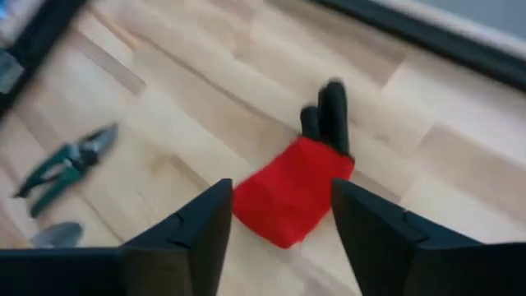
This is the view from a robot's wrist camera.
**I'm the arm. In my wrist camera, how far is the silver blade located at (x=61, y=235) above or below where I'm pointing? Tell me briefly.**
Target offset 6.5 inches down.

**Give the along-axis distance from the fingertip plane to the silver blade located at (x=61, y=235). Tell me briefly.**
6.9 inches ahead.

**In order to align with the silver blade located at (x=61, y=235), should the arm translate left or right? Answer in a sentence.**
That's left.

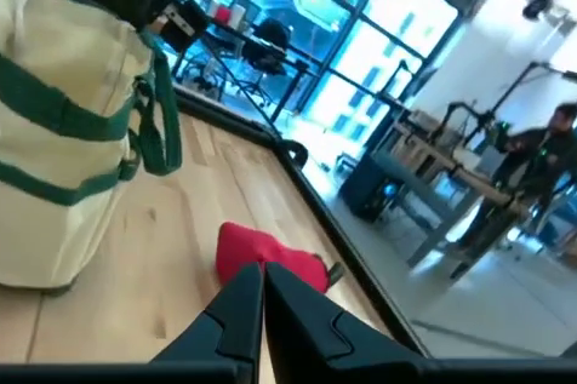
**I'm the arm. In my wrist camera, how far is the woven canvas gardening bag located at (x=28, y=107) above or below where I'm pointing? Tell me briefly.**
Target offset 1.6 inches up.

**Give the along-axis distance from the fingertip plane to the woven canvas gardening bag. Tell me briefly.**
3.3 inches ahead.

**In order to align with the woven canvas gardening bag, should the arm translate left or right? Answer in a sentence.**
That's left.

